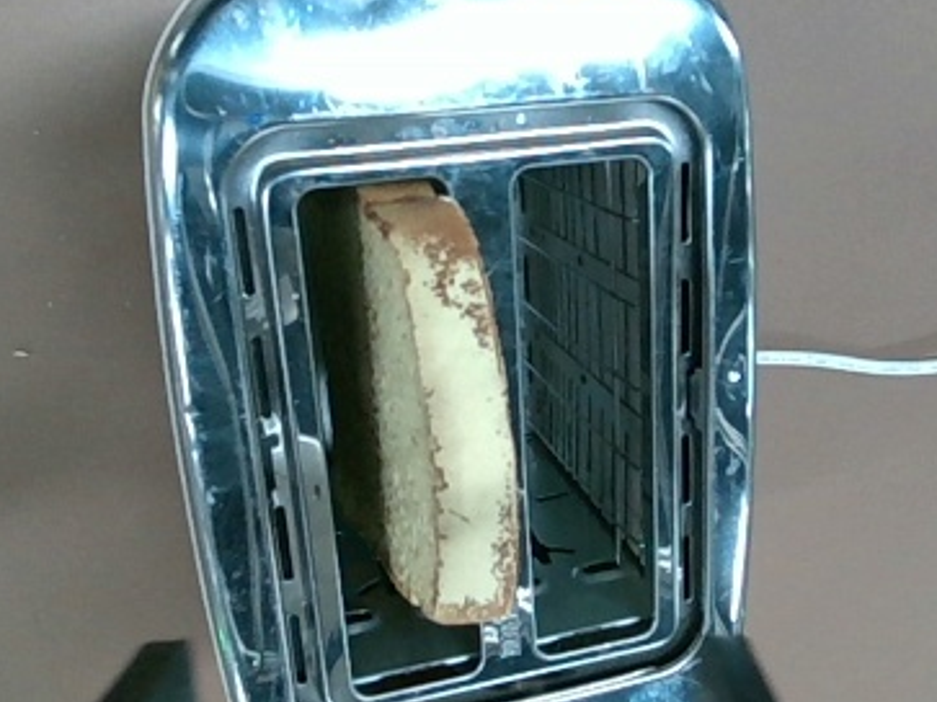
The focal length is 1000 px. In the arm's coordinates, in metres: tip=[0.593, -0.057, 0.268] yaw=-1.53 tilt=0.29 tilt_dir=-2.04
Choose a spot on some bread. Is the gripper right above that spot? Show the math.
Bread: pixel (422, 460)
Going straight down, the gripper lands at: (374, 459)
Error right in the picture ≈ 0.008 m
Error up in the picture ≈ 0.007 m
Picture right, in the arm's axes = (cos(yaw), sin(yaw)) = (cos(-1.53), sin(-1.53)) = (0.041, -0.999)
Picture up, in the arm's axes = (-sin(yaw), cos(yaw)) = (0.999, 0.041)
Move = error right * picture right + error up * picture up = 0.008 * (0.041, -0.999) + 0.007 * (0.999, 0.041) = (0.007, -0.008) m
Target = tip + move = (0.593, -0.057) + (0.007, -0.008) = (0.600, -0.065) m
Length of the move = sqrt(0.007^2 + (-0.008)^2) = 0.011 m
Lined up (within 0.02 m)? 0.011 < 0.02, so yes
